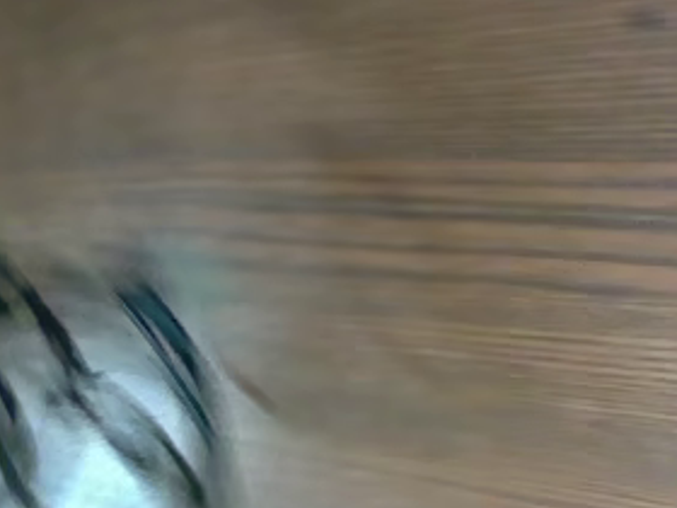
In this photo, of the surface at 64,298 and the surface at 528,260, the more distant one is the surface at 64,298.
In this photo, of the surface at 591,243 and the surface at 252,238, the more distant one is the surface at 252,238.
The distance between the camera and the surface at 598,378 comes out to 241 mm.
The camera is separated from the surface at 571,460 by 249 mm.
